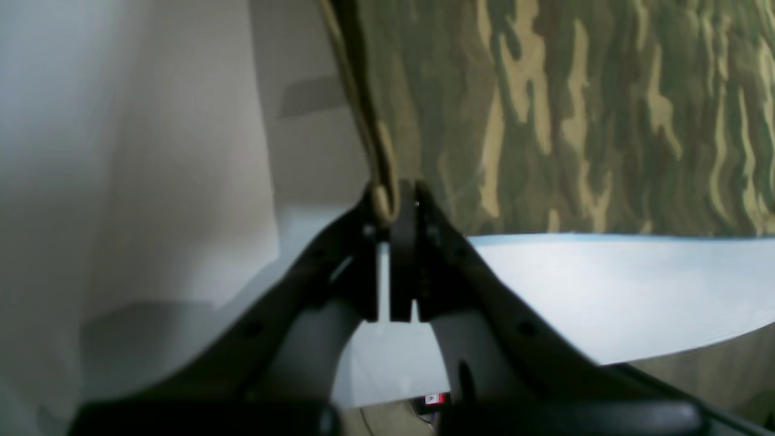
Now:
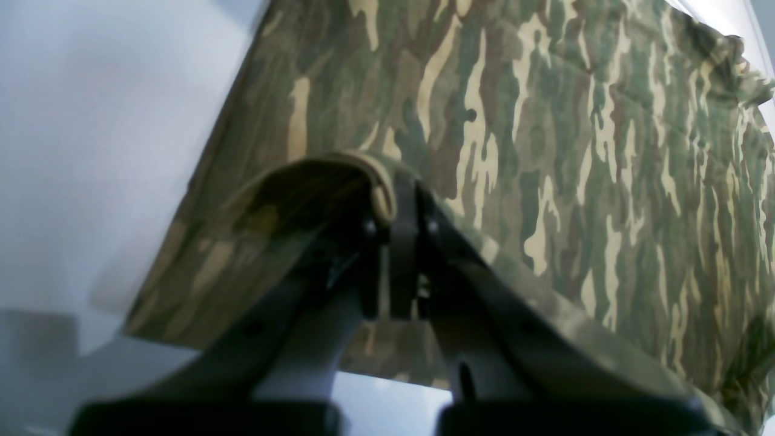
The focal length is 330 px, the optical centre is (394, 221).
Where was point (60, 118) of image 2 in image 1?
out of view
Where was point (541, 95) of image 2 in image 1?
out of view
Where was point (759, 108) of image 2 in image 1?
out of view
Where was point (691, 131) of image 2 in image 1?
out of view
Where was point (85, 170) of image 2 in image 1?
out of view
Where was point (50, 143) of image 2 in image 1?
out of view
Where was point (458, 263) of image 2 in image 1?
on the gripper
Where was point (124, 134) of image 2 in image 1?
out of view
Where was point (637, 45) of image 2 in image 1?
out of view
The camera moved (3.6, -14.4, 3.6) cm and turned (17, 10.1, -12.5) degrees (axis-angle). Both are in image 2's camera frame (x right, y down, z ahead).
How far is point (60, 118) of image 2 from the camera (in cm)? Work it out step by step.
In image 1: out of view, so can't triangulate
Depth ≈ 12.7 cm
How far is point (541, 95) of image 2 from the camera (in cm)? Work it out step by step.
In image 1: out of view, so can't triangulate
Depth ≈ 25.0 cm
